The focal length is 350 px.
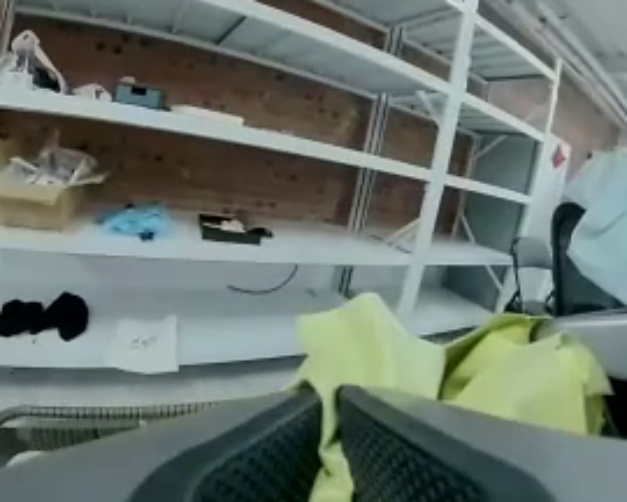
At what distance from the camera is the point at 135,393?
4.056 ft

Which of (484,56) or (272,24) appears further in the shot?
(484,56)

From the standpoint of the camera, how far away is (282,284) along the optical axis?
205.6 centimetres

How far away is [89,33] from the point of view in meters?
1.253

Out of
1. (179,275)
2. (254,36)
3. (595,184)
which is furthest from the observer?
(179,275)

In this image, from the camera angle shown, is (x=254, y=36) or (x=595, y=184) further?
(x=254, y=36)

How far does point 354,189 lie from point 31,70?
175.0 cm

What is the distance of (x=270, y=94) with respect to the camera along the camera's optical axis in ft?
5.707

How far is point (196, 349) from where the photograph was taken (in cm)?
130.4

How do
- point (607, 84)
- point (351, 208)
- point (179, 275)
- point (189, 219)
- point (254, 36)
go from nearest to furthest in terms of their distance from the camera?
1. point (254, 36)
2. point (189, 219)
3. point (179, 275)
4. point (351, 208)
5. point (607, 84)

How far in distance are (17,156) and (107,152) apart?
511 millimetres

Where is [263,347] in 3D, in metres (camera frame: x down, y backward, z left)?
(0.403, -1.435, 0.208)

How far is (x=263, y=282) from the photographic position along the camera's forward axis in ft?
6.582

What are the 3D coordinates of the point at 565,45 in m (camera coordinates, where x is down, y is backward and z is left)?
(-1.833, -2.419, -2.283)

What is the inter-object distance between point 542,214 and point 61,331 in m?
2.834

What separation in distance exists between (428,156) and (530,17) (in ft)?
4.948

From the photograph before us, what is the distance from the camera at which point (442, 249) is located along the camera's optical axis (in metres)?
2.044

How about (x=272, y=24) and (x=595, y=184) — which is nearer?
(x=595, y=184)

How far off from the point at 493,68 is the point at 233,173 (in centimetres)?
186.8

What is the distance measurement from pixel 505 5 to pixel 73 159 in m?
2.974

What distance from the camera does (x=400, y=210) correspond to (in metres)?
2.359

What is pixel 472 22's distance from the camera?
139.0cm

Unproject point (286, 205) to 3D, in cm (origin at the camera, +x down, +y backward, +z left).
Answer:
(-26.0, -198.8, 15.5)
